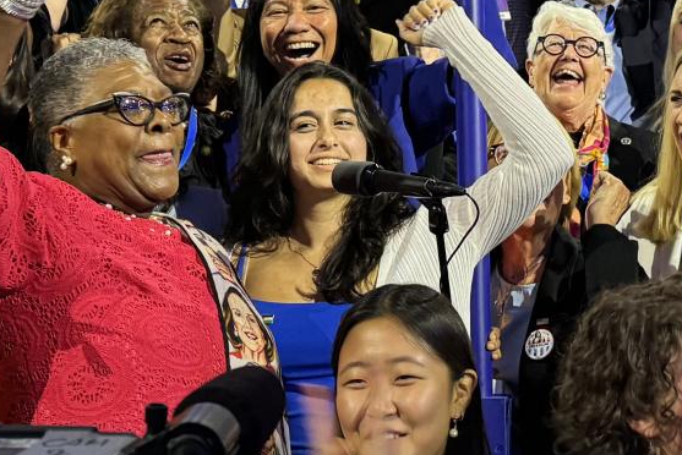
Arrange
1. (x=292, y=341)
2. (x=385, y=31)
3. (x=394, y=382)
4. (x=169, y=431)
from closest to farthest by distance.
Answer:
1. (x=169, y=431)
2. (x=394, y=382)
3. (x=292, y=341)
4. (x=385, y=31)

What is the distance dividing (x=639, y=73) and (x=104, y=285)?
3.28m

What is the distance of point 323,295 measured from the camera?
2898 millimetres

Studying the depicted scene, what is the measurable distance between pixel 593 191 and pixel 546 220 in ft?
0.90

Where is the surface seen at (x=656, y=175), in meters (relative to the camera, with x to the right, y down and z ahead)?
(0.71, -0.12, 3.50)

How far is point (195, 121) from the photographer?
339cm

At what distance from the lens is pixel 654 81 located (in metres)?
5.23

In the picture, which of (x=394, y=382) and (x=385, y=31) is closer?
(x=394, y=382)

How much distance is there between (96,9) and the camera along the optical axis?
3746 mm

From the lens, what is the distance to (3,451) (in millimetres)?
1139

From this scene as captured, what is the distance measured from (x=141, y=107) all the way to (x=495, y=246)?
3.01 feet

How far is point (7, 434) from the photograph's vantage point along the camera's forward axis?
46.8 inches

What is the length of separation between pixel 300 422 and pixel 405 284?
376 mm

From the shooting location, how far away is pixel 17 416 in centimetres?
231

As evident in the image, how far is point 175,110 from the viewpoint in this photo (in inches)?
102

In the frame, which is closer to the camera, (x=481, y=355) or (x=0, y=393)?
(x=0, y=393)

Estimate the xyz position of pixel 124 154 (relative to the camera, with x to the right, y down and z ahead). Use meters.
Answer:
(-0.36, -0.12, 2.54)

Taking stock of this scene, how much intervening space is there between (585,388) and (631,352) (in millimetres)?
89

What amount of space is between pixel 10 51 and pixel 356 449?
711 millimetres

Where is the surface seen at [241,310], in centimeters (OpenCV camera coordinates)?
(-16, 13, 249)

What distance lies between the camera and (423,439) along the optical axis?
2200 mm

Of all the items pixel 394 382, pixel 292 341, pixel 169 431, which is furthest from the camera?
pixel 292 341

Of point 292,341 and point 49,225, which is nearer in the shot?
point 49,225
